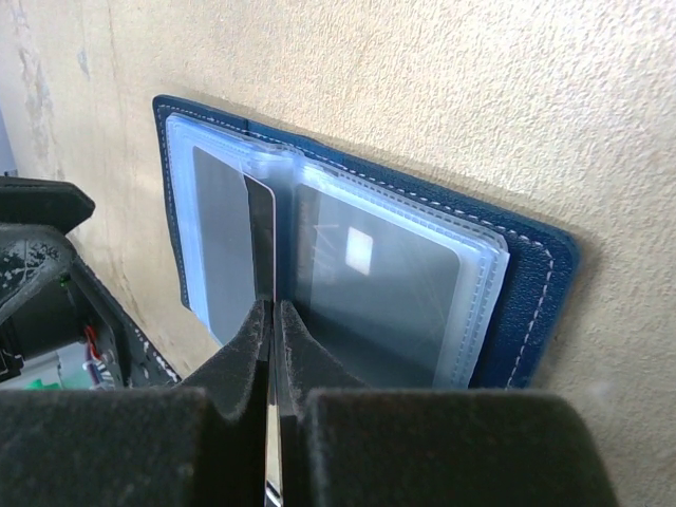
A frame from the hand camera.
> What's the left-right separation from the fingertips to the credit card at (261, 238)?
4 mm left
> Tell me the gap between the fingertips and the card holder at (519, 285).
79 mm
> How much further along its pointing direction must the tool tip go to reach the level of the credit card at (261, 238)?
16 mm
